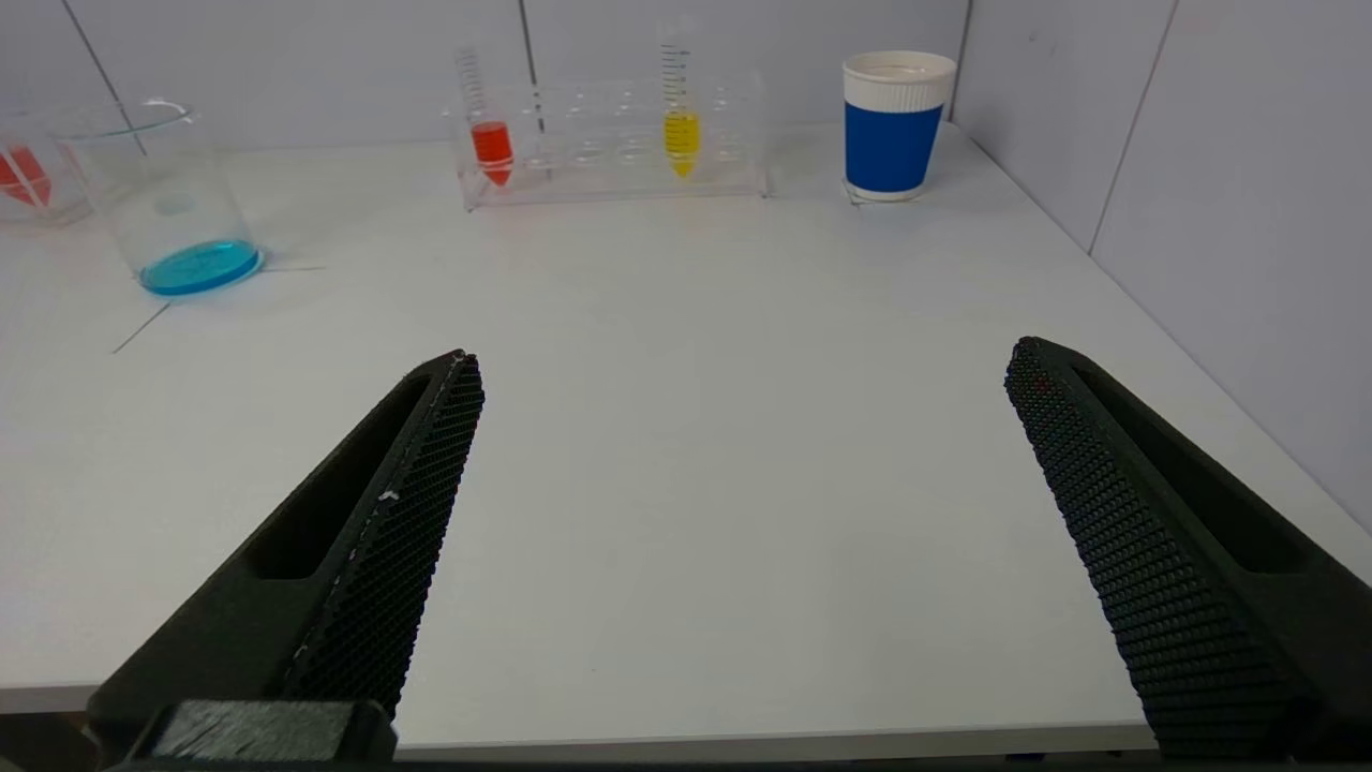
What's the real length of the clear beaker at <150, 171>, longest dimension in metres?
Probably 0.134 m.
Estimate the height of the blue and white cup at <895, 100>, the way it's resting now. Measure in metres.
I'd say 0.090 m.
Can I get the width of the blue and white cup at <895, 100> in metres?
Best guess: 0.064 m.
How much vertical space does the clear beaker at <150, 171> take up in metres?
Its top is 0.103 m up.
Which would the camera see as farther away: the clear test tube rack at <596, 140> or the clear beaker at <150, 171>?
The clear test tube rack is farther.
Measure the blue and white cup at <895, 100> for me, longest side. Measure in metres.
Probably 0.108 m.
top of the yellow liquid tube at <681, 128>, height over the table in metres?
It reaches 0.056 m.
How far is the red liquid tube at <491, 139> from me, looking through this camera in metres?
Depth: 0.524 m.
